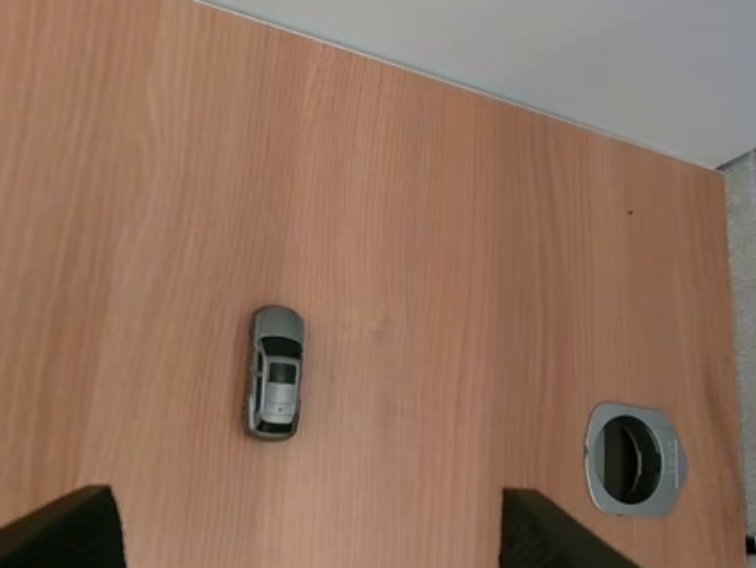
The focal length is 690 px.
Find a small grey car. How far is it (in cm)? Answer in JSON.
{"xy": [275, 327], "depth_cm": 34.1}
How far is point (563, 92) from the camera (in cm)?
43.7
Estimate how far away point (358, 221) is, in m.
0.391
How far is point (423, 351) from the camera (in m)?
0.391
